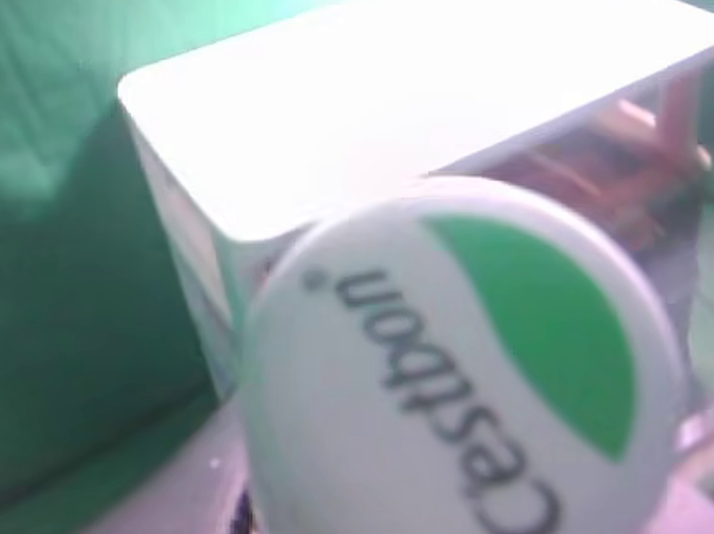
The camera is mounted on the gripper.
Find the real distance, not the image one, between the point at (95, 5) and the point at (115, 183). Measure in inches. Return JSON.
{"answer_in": 5.2}
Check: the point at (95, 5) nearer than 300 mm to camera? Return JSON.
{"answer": false}
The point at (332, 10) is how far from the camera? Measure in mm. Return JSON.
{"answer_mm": 624}
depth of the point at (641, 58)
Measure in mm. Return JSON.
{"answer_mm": 487}
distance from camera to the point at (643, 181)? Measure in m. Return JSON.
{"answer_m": 0.534}
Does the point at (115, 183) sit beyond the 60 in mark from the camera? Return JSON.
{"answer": false}
